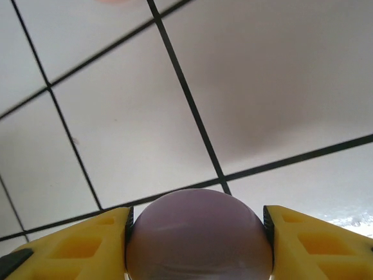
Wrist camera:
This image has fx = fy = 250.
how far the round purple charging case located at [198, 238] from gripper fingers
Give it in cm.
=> 1.4 cm
